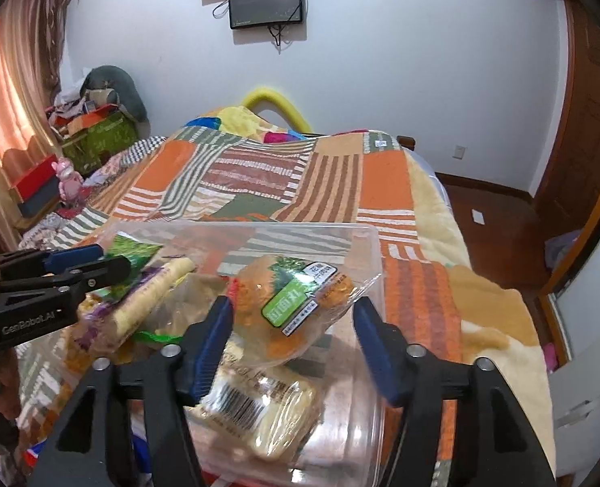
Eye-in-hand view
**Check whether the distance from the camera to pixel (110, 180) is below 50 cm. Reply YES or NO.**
NO

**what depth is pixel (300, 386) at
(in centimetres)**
I'd say 11.7 cm.

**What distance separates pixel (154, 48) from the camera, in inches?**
Its depth is about 38.9 in.

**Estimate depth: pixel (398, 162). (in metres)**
Pixel (398, 162) sits about 0.463 m away.

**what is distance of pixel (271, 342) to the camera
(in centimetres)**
It's roughly 10.9 cm from the lens.

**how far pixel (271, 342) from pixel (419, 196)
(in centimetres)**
Straight line: 39.3 cm.

